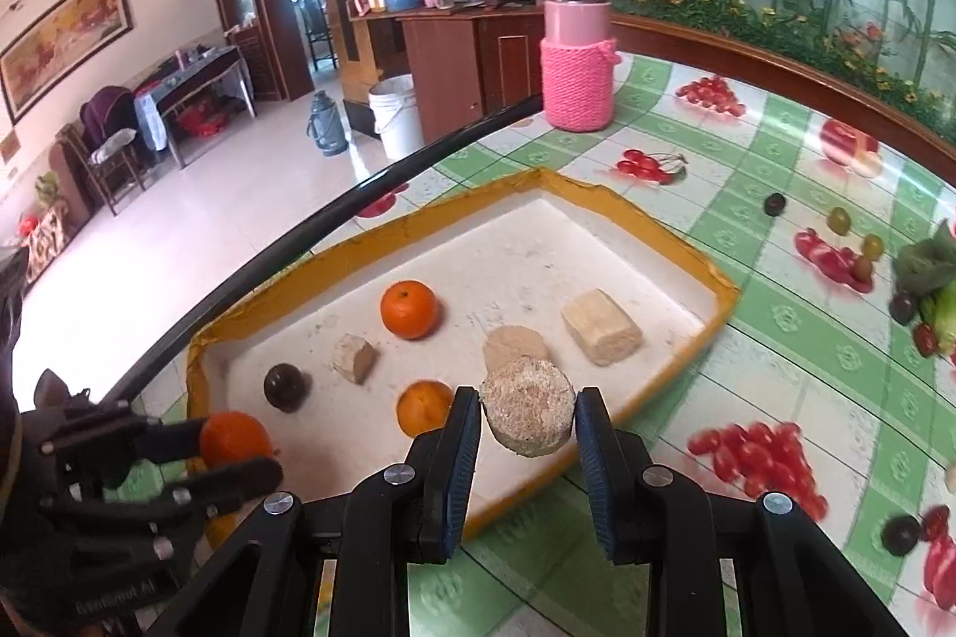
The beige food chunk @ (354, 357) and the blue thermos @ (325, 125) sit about 2112 millimeters from each other.
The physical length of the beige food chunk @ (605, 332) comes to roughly 43 millimeters.
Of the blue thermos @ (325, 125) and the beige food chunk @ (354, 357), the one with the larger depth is the blue thermos.
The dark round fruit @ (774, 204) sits 303 millimeters from the camera.
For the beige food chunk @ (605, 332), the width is 30 millimeters.
